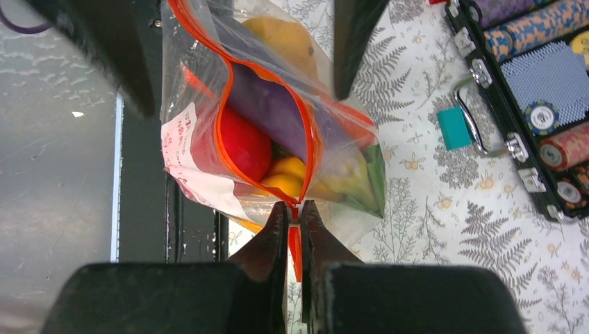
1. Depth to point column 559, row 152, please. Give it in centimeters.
Approximately 34 cm.
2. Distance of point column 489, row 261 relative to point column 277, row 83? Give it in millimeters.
approx 355 mm
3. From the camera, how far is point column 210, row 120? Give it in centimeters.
Somewhere near 17 cm.
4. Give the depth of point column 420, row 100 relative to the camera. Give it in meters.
Close to 0.38 m.
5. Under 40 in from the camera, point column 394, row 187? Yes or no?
Yes
